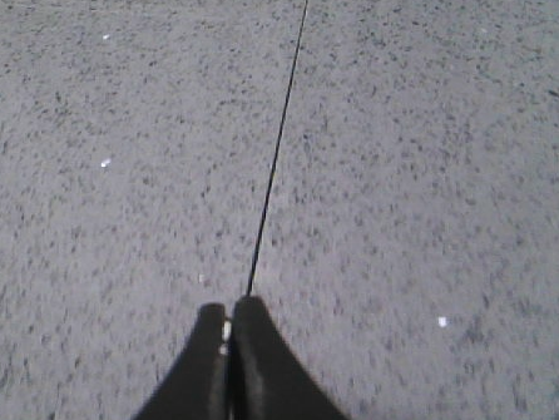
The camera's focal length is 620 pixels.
Does point (55, 164) lie farther from the camera than point (243, 395)?
a) No b) Yes
b

Q: distance between point (202, 413) and point (233, 74)?
a) 982 millimetres b) 507 millimetres c) 261 millimetres
c

i need the depth for point (415, 189)
a) 527 millimetres b) 144 millimetres c) 75 millimetres d) 275 millimetres
d

